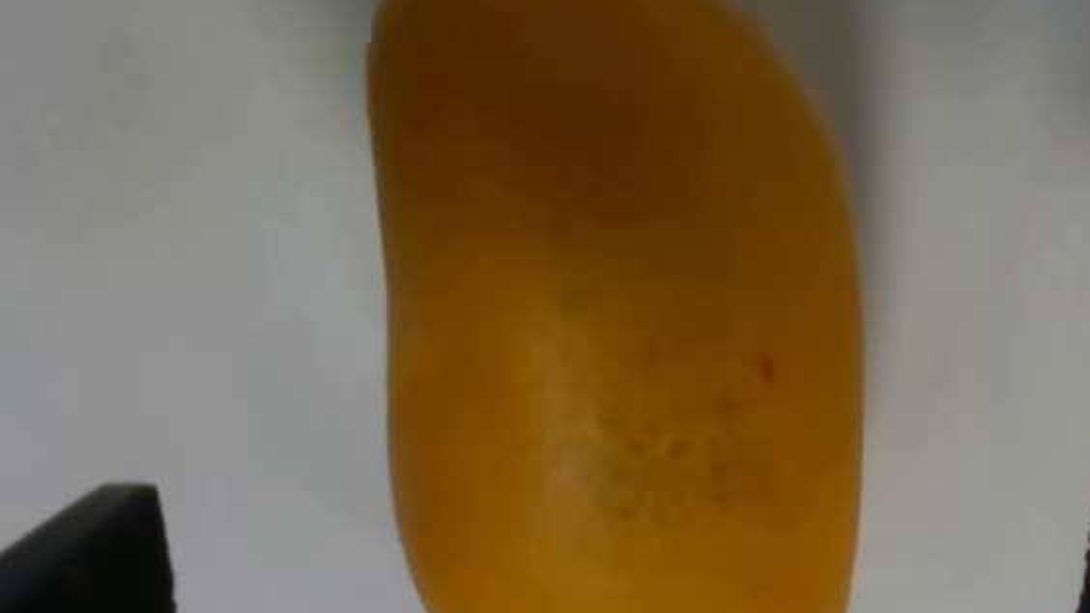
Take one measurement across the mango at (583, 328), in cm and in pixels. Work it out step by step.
Actual size: about 5.2 cm
Edge pixels: (391, 339), (858, 313)
Size in the image = sqrt((858 - 391)^2 + (339 - 313)^2) = 468 px
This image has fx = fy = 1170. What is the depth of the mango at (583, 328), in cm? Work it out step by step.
Distance from the camera = focal length * actual size / size in the image = 1170 * 5.2 / 468 = 13.0 cm
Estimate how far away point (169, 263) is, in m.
0.179
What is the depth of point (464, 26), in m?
0.121
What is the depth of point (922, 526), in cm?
19.9
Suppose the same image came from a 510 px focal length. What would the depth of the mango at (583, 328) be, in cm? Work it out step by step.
Distance from the camera = focal length * actual size / size in the image = 510 * 5.2 / 468 = 5.7 cm
